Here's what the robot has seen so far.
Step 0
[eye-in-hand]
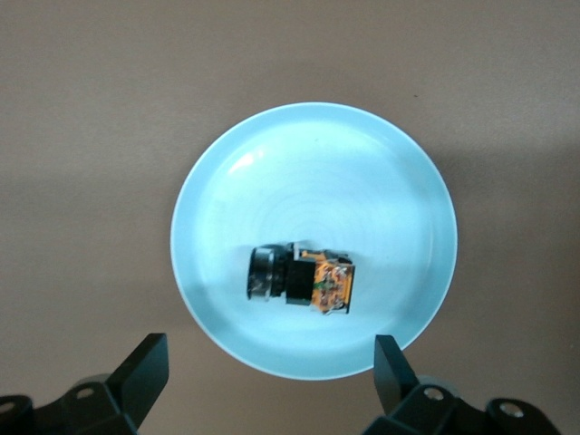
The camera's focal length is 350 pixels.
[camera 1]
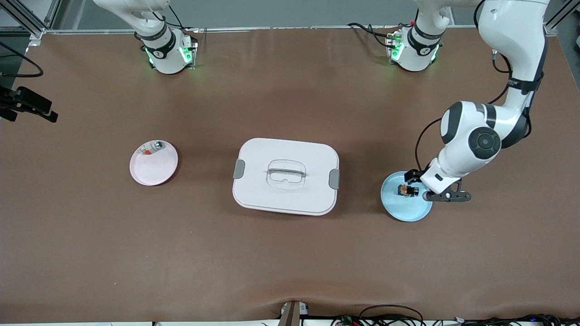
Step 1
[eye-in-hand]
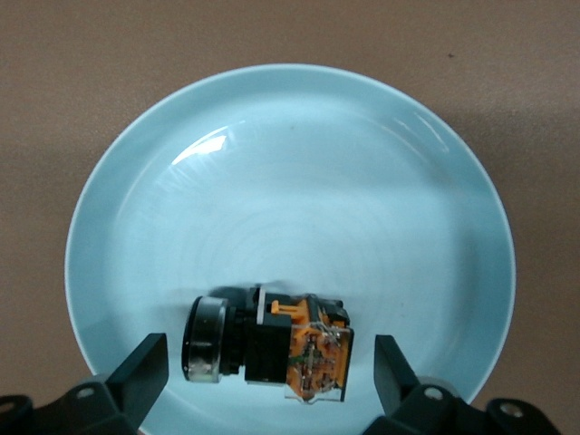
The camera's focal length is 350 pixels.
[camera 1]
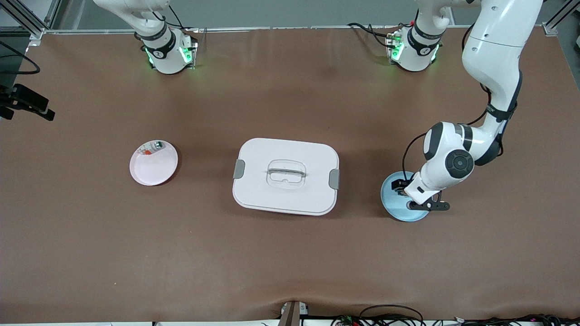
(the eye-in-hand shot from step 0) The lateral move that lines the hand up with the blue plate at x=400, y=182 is 81mm to the right.
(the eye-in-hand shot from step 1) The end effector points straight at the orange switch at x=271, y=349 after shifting 2mm to the right and 14mm up.
